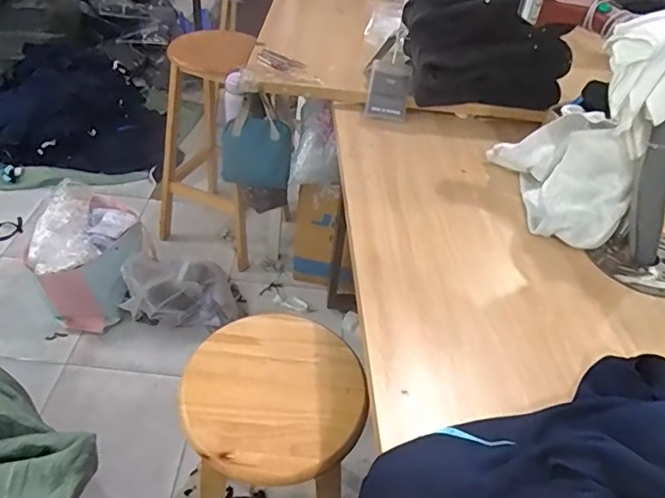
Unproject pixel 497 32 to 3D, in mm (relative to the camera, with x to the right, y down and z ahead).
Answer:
(329, -436, 1051)

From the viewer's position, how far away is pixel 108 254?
58.45 inches

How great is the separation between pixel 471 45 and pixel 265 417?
829mm

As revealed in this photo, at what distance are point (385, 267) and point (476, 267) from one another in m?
0.159

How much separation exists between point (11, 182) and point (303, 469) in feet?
6.480

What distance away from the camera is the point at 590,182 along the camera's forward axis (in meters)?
0.896

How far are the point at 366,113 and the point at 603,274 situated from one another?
0.586m

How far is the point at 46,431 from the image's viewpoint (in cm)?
102.6

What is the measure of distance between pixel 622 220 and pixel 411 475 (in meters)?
0.619

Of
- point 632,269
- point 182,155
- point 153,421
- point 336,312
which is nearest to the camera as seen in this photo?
point 632,269

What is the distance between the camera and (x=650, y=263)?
2.921ft

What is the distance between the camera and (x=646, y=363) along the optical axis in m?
0.649

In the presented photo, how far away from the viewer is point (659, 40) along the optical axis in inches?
28.53

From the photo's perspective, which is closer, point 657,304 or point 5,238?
point 657,304

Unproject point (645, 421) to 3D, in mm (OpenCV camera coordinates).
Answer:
(342, 190, 583)

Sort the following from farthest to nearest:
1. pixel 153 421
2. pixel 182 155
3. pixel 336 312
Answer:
pixel 182 155, pixel 336 312, pixel 153 421

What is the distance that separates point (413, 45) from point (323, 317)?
36.38 inches

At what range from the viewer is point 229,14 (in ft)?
7.123

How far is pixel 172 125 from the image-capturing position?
160.2 cm

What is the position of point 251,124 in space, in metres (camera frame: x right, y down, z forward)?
(-0.222, -0.339, 1.385)

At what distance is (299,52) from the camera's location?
1288 millimetres

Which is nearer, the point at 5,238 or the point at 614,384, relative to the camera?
the point at 614,384

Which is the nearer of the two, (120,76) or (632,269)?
(632,269)
